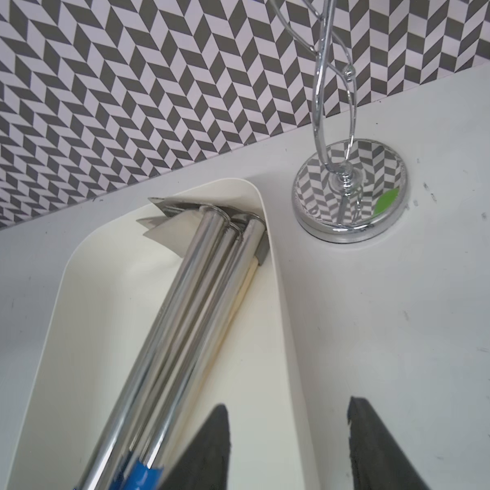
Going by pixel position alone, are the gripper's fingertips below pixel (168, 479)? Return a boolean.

False.

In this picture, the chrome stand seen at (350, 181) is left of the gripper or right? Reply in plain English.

I'm going with right.

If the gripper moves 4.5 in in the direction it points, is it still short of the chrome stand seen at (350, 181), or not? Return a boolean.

true

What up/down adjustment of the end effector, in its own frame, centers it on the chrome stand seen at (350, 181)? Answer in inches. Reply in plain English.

Go 0.3 in up.

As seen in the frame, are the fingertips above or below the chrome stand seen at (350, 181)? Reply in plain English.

The fingertips appear below the chrome stand seen at (350, 181) in the frame.

